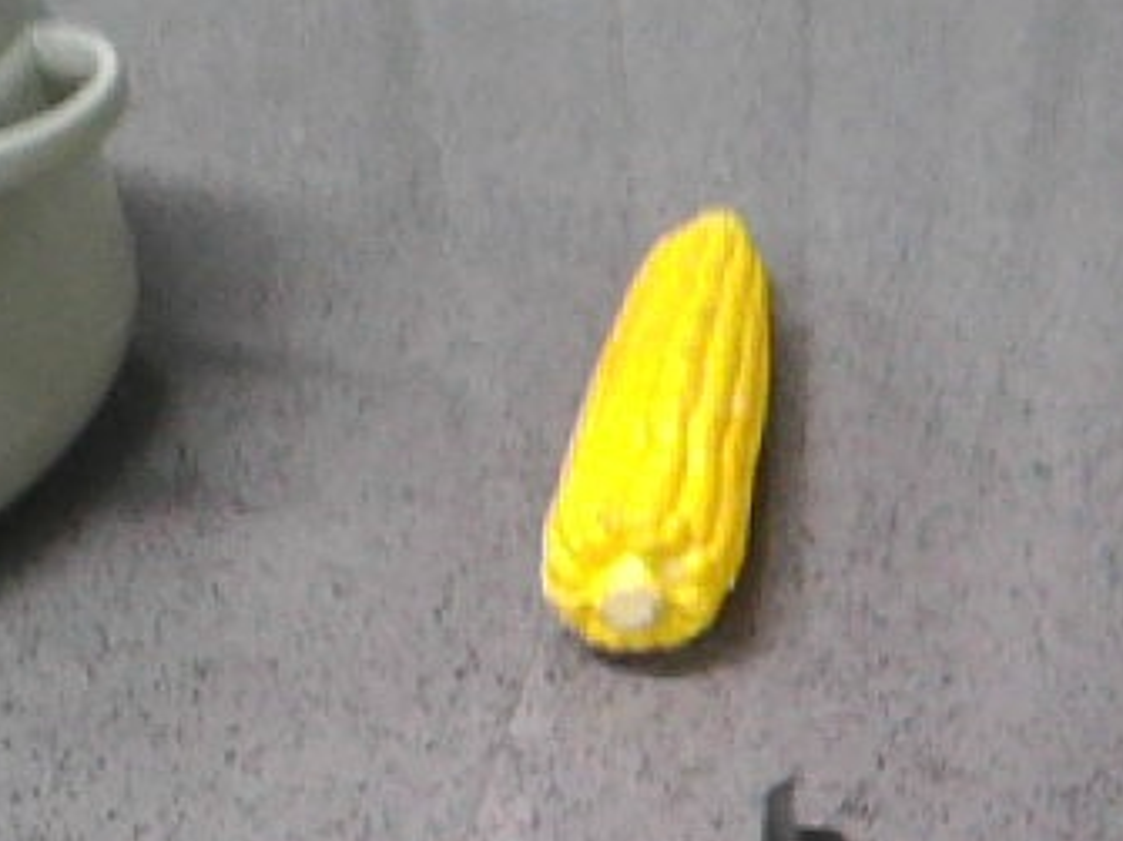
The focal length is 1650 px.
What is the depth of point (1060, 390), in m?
0.49
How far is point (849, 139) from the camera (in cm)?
60.7
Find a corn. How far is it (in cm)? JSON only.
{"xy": [648, 514], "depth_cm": 37.9}
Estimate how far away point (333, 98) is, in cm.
63.6
